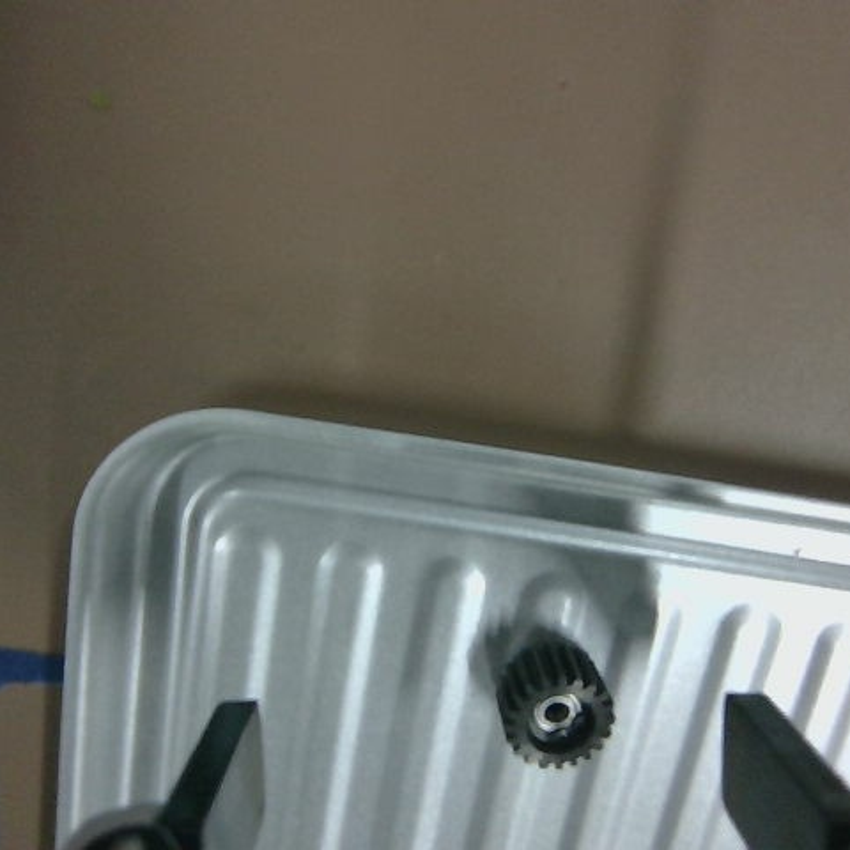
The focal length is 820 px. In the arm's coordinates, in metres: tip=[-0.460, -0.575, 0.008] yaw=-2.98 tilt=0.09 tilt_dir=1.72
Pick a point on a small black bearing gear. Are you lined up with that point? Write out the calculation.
Small black bearing gear: at (555, 700)
Going straight down, the gripper lands at: (484, 701)
Offset right in the image ≈ 0.013 m
Offset up in the image ≈ 0.006 m
Image right, in the arm's axes = (cos(yaw), sin(yaw)) = (cos(-2.98), sin(-2.98)) = (-0.987, -0.161)
Image up, in the arm's axes = (-sin(yaw), cos(yaw)) = (0.161, -0.987)
Move = offset right × image right + offset up × image up = 0.013 × (-0.987, -0.161) + 0.006 × (0.161, -0.987) = (-0.012, -0.008) m
New position = tip + move = (-0.460, -0.575) + (-0.012, -0.008) = (-0.472, -0.583) m
Length of the move = √((-0.012)² + (-0.008)²) = 0.014 m
Lined up (within 0.02 m)? 0.014 < 0.02, so yes
